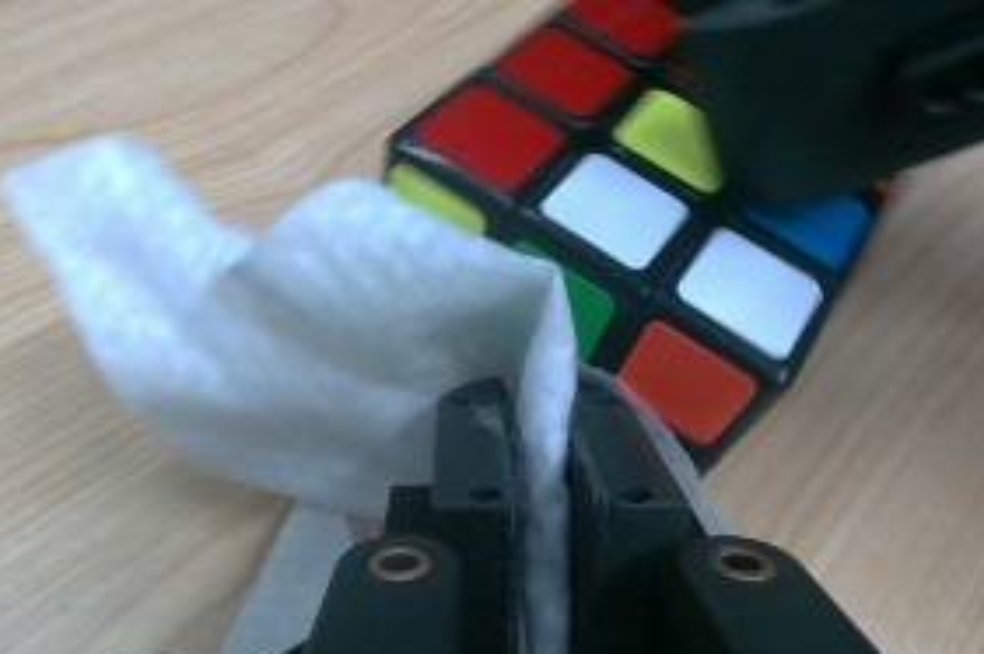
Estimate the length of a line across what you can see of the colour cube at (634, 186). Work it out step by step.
Real size ~ 5.8 cm
Endpoints: (495, 61), (810, 344)
Apparent size = sqrt((810 - 495)**2 + (344 - 61)**2) = 423 px
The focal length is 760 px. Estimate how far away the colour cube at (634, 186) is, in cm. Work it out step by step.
Depth = focal length * real size / apparent size = 760 * 5.8 / 423 = 10.4 cm
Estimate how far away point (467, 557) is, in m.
0.07
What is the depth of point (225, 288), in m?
0.09
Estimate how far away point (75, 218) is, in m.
0.09
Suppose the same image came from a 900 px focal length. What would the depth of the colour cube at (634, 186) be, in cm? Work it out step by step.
Depth = focal length * real size / apparent size = 900 * 5.8 / 423 = 12.3 cm
